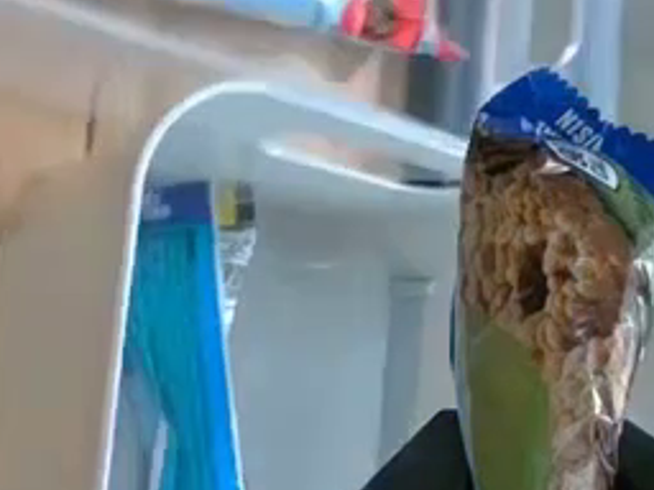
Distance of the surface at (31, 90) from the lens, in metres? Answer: Somewhere near 0.215 metres.
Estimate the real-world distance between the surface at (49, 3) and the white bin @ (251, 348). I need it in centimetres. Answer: About 10.5 centimetres apart.
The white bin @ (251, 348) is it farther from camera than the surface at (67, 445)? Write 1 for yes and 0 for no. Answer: 1
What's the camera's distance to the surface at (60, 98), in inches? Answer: Looks like 8.6 inches.
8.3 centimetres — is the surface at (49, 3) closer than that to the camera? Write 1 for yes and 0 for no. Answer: 0
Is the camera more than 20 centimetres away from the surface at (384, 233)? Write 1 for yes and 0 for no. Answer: 1
